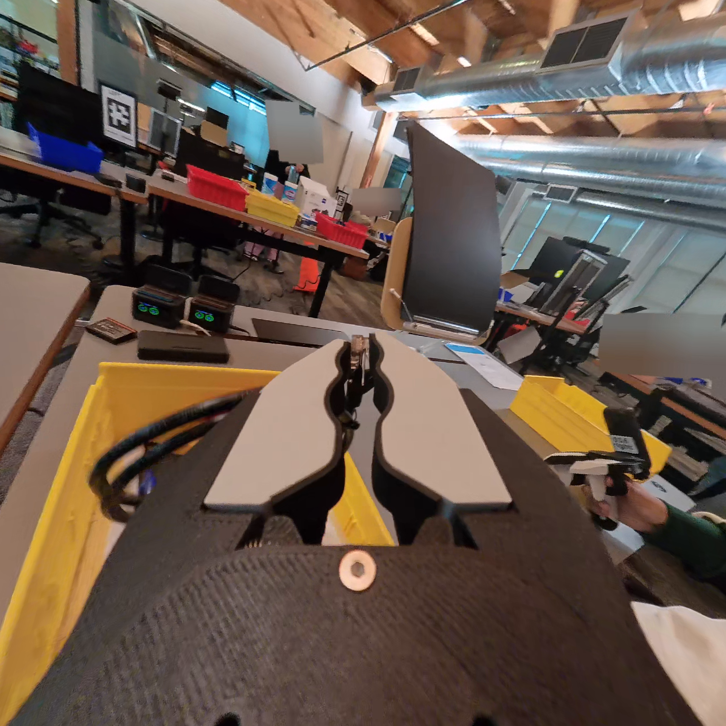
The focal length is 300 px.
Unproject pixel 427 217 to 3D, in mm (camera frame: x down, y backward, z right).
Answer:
(-313, -653, 138)

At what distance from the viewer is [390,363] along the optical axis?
0.108 metres

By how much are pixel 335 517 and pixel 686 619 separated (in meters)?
0.448

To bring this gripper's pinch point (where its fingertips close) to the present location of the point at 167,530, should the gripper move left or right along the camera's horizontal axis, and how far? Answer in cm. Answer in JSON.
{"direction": "left", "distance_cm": 3.7}

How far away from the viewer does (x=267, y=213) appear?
67.94 inches

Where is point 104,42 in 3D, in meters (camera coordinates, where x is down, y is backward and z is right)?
(-4.645, -4.415, -3.752)

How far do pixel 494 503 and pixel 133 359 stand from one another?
21.45 inches

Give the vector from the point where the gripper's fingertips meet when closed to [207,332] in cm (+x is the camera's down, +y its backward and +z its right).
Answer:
(-4.9, -44.4, -30.0)

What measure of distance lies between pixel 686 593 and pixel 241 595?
2.313 metres

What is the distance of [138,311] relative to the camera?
0.542 metres

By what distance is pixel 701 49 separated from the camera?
6.565 feet

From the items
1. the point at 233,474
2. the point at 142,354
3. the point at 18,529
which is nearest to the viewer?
the point at 233,474

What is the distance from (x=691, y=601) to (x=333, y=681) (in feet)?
7.551

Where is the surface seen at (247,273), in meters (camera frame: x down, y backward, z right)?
(-0.951, -3.240, -1.225)

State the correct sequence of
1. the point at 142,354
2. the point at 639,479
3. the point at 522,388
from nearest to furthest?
the point at 142,354 → the point at 639,479 → the point at 522,388

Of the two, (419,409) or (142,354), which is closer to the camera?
(419,409)

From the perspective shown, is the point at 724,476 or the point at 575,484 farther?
the point at 724,476

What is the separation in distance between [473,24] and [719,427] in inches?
197.48

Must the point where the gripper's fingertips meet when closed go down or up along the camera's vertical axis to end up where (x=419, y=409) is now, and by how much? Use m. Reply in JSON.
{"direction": "down", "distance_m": 0.023}

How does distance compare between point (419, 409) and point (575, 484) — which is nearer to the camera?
point (419, 409)

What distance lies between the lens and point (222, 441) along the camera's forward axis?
78 millimetres

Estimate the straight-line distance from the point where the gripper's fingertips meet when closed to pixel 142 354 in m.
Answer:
0.458

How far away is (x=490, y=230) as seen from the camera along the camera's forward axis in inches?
30.19

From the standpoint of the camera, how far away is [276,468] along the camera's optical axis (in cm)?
7.1

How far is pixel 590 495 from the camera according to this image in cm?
52.3

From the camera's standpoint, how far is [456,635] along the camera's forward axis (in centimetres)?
4.3

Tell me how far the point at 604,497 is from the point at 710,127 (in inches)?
246.73
